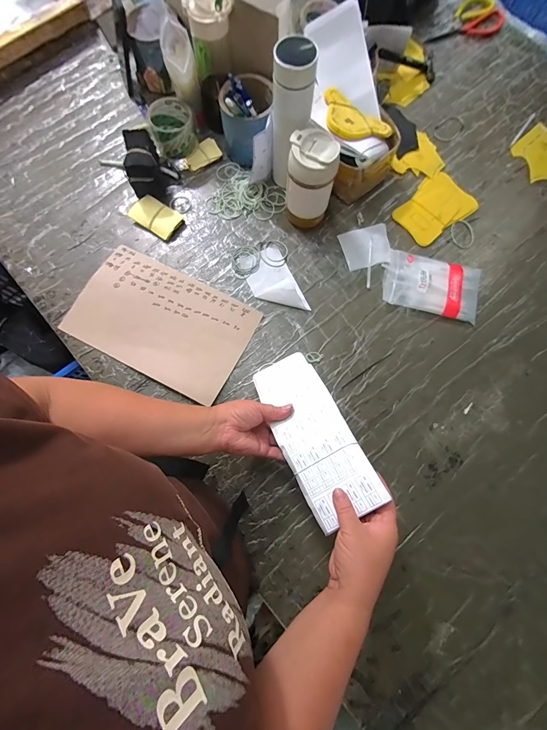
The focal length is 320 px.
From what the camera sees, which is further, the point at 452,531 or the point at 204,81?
the point at 204,81

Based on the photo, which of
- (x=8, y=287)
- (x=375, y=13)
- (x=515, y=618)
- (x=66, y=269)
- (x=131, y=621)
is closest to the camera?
(x=131, y=621)

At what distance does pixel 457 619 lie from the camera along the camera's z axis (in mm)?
485

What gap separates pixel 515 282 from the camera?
2.014ft

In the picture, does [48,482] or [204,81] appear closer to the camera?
[48,482]

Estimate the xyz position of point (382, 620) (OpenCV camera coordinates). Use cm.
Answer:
(16.7, 39.1, 49.2)

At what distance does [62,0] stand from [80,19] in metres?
0.037

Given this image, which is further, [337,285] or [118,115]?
[118,115]

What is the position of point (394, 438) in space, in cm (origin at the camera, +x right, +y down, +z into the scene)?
(20.9, 12.7, 55.5)

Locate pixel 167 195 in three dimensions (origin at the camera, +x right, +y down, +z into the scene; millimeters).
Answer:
(-215, -343, 651)

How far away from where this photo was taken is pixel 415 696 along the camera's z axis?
464 millimetres

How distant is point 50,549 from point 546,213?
3.008ft

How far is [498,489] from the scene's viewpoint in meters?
0.530

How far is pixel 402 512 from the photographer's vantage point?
1.719 ft

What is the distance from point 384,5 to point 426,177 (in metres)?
0.373

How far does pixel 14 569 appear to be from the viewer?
16.5 cm

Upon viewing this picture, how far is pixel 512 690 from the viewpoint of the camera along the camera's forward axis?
461 mm

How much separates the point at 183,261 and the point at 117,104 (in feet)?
1.343

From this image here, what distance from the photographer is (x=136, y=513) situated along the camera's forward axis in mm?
227

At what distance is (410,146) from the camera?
673mm

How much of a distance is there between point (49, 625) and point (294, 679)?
0.244 m

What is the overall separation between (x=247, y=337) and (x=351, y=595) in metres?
0.408

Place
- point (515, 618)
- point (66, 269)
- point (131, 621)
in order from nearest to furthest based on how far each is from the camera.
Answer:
point (131, 621) < point (515, 618) < point (66, 269)
